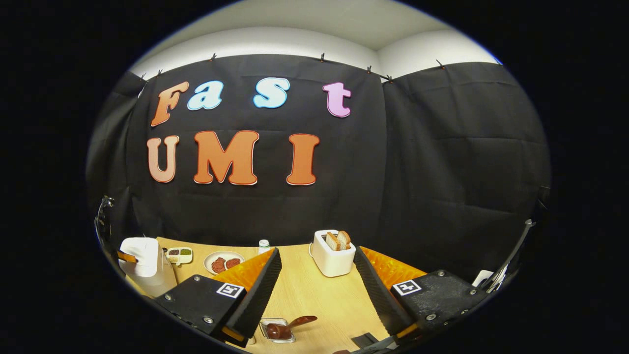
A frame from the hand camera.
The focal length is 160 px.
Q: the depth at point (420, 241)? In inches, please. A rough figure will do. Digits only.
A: 26
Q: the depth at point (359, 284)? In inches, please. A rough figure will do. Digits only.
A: 18
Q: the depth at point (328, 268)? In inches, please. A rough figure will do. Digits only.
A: 20
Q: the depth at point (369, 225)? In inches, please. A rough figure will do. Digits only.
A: 40
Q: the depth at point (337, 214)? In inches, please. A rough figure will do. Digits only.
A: 37
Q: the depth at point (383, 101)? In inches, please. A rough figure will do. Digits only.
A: 36
